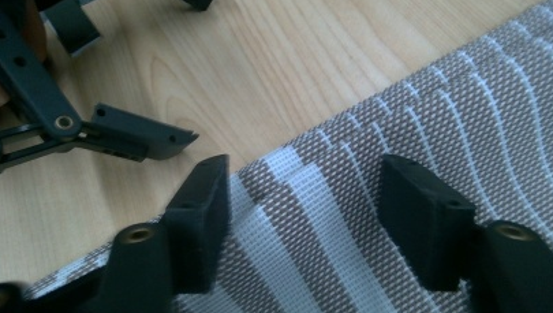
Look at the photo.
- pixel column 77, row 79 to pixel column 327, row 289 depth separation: 6.7 cm
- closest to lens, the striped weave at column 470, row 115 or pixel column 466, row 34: the striped weave at column 470, row 115
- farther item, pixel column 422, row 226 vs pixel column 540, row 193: pixel column 540, row 193
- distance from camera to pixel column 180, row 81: 16.6 cm
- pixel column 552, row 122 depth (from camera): 12.2 cm
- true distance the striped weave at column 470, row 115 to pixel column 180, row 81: 14.2 cm
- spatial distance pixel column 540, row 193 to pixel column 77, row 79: 23.0 cm
